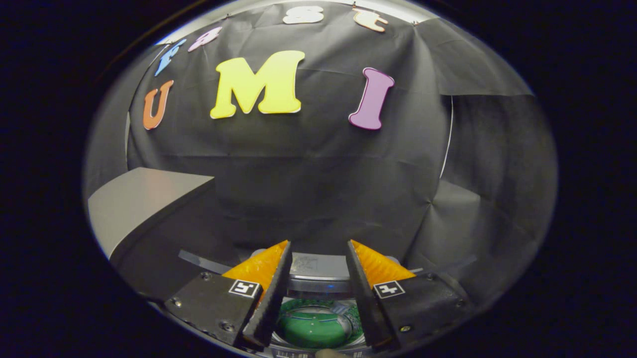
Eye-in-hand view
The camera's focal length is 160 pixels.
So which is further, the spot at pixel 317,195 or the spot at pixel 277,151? the spot at pixel 317,195
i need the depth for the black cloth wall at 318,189 roughly 0.607 m
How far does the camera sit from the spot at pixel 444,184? roughly 0.501 m
